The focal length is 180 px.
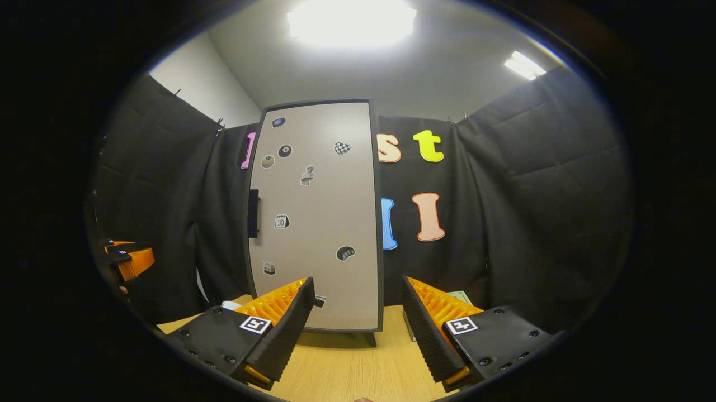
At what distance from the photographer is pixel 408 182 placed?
3.480ft

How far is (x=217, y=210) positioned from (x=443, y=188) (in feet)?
4.70

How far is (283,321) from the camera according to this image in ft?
0.25

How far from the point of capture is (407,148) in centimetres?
111.8

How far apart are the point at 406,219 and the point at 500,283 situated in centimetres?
67.8

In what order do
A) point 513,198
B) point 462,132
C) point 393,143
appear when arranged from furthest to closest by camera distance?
point 393,143 > point 462,132 > point 513,198

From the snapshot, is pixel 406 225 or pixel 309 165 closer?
pixel 309 165

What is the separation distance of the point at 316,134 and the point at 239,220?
0.81 metres

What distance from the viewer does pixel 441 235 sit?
0.96m

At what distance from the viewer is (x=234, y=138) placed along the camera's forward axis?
1.03 metres

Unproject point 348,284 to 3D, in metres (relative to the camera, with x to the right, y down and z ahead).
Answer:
(-0.028, 0.228, 0.408)

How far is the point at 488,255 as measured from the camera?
0.67 metres

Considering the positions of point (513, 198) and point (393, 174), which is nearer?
point (513, 198)

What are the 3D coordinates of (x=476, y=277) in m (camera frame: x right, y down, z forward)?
(0.597, 0.419, 0.696)

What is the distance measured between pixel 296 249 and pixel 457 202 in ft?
2.73

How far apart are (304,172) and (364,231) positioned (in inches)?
9.36

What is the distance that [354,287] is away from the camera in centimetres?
40.6

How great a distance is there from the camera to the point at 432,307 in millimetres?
98

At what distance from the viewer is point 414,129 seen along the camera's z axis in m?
1.15

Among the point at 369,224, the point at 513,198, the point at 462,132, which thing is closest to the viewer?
the point at 369,224

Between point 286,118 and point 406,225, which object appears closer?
point 286,118

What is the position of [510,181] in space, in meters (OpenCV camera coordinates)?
(0.671, -0.120, 0.578)

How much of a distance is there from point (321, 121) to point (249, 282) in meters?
0.58
